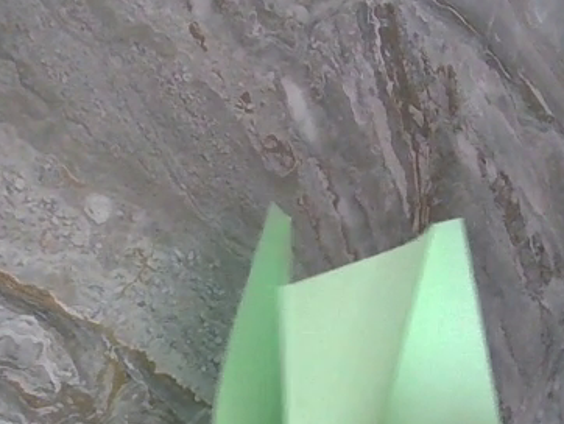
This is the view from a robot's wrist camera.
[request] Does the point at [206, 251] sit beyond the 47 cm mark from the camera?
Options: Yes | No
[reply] No
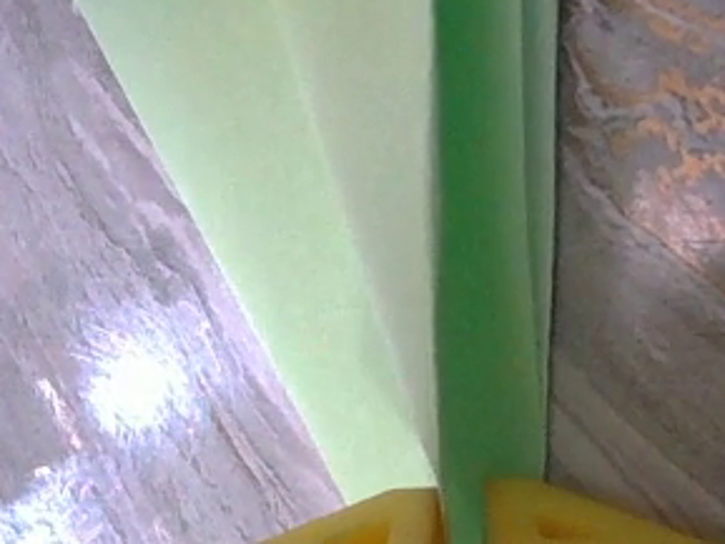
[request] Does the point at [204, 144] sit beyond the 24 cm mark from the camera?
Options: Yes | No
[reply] No
